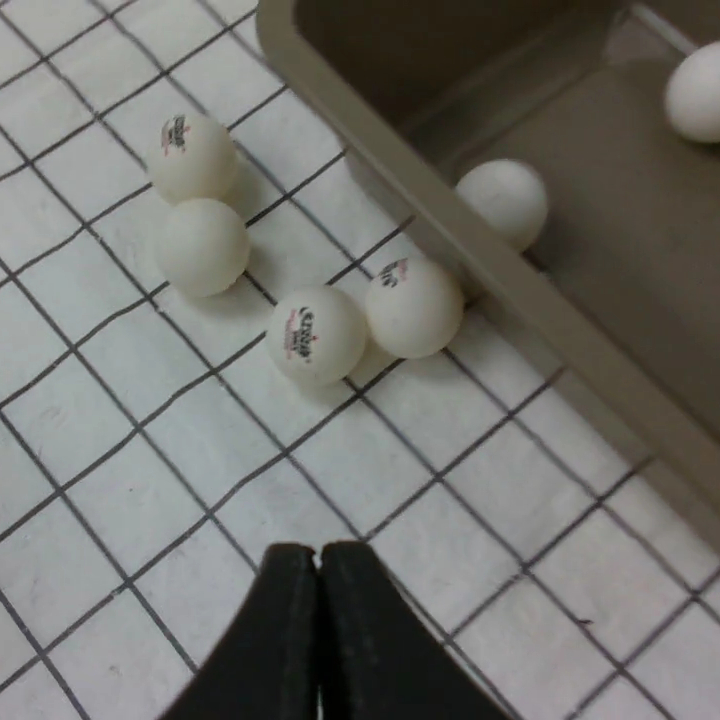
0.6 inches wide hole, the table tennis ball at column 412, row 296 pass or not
No
